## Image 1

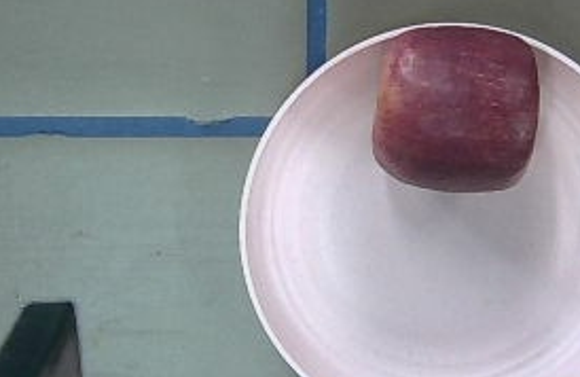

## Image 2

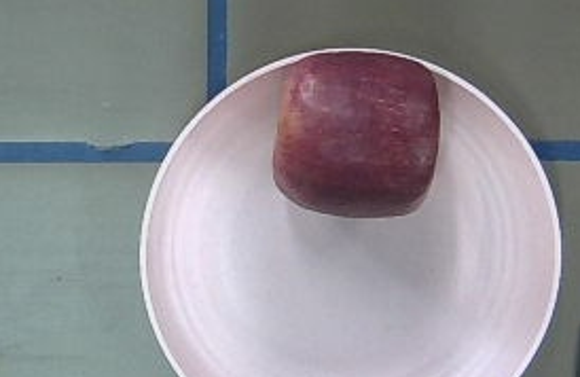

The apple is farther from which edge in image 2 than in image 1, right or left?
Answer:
Right
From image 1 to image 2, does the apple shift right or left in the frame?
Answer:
Left
